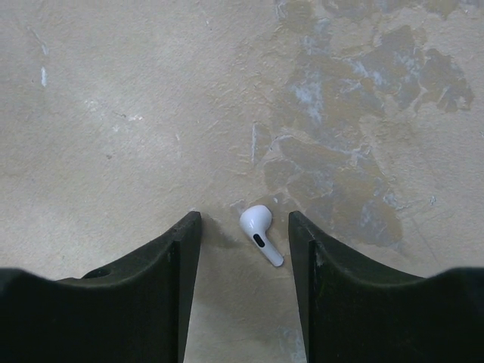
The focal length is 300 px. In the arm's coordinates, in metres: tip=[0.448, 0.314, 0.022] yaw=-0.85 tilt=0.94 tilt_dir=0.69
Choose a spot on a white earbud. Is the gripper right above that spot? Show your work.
White earbud: at (255, 219)
Where the gripper would land: (244, 216)
Gap right in the image ≈ 0.006 m
Gap up in the image ≈ -0.001 m
Image right, in the arm's axes = (cos(yaw), sin(yaw)) = (cos(-0.85), sin(-0.85)) = (0.660, -0.751)
Image up, in the arm's axes = (-sin(yaw), cos(yaw)) = (0.751, 0.660)
Move = gap right × image right + gap up × image up = 0.006 × (0.660, -0.751) + (-0.001) × (0.751, 0.660) = (0.003, -0.005) m
Goal = tip + move = (0.448, 0.314) + (0.003, -0.005) = (0.451, 0.309) m
Distance to move = √(0.003² + (-0.005)²) = 0.006 m
Lined up (within 0.02 m)? 0.006 < 0.02, so yes
